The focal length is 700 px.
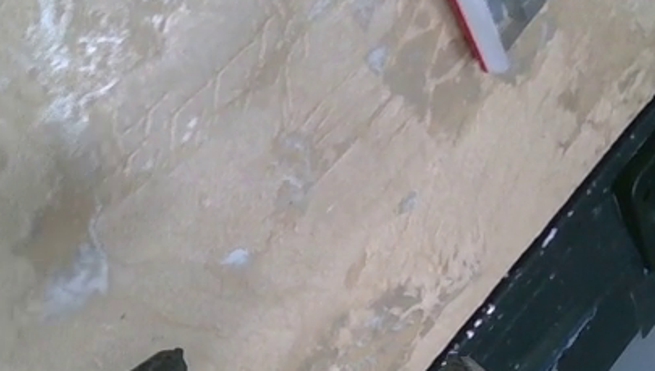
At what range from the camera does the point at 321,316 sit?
0.776 feet

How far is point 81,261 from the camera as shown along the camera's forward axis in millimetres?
181

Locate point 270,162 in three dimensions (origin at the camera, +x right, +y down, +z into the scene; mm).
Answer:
(-17, -6, 208)

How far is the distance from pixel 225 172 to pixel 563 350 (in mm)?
210

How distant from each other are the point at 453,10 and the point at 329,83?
53 mm

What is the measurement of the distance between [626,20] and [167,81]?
0.210 metres

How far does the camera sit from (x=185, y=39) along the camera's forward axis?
18.3 centimetres

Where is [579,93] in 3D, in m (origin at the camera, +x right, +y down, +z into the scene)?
(0.106, -0.038, 0.293)

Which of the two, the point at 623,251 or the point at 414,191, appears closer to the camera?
the point at 414,191

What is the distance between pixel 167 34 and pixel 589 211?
0.217 meters

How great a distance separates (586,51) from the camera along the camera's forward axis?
11.36 inches

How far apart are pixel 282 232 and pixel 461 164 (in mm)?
80

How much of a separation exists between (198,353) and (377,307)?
72mm

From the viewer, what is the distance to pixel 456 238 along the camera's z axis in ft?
0.884

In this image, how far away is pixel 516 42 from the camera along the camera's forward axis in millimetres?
261

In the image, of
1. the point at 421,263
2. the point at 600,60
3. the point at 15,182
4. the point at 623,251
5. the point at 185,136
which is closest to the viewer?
the point at 15,182

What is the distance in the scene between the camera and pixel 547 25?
268 millimetres

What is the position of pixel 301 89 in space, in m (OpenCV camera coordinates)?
(-0.007, -0.028, 0.208)

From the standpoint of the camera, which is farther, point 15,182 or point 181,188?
point 181,188

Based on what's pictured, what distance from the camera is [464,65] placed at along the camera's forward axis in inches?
9.74

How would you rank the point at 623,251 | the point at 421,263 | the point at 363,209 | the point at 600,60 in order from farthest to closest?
the point at 623,251
the point at 600,60
the point at 421,263
the point at 363,209

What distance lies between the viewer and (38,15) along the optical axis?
16.1 cm
